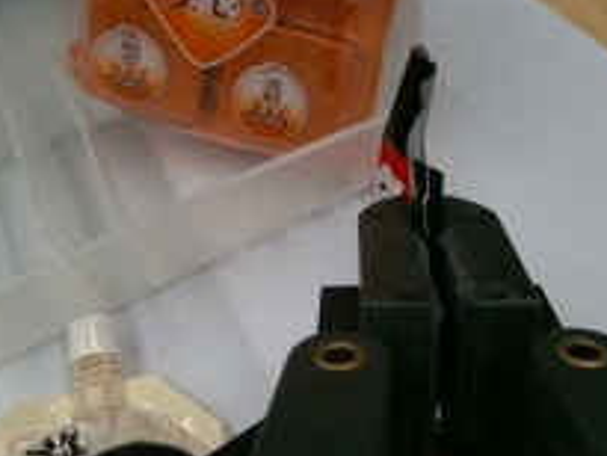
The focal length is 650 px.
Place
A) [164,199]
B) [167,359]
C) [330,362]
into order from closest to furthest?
[330,362] → [167,359] → [164,199]

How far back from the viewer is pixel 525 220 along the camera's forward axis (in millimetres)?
292

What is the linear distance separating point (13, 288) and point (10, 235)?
0.304 feet

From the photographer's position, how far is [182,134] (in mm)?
352

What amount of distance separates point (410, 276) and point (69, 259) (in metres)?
0.19

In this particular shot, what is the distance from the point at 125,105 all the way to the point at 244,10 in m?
0.08

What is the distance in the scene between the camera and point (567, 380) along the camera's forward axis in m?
0.06

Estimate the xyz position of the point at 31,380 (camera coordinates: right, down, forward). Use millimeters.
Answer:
(-109, 61, 273)

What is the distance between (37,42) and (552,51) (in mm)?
280

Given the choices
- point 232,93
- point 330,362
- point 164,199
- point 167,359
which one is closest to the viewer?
point 330,362

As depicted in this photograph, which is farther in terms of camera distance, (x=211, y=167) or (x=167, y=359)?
(x=211, y=167)

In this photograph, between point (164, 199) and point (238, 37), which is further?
point (164, 199)

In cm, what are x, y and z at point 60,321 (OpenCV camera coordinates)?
(-9.7, 3.7, 27.2)

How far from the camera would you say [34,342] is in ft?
0.90

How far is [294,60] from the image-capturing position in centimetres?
28.1

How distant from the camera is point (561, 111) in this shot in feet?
1.10

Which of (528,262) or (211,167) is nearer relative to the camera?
(528,262)

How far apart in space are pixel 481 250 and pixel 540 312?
0.049 feet

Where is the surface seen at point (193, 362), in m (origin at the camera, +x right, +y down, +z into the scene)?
(-0.043, 0.054, 0.269)

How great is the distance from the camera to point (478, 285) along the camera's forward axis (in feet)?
0.26

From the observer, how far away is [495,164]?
31.6 centimetres

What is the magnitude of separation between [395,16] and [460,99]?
96 millimetres

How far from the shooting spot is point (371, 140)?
0.916 feet
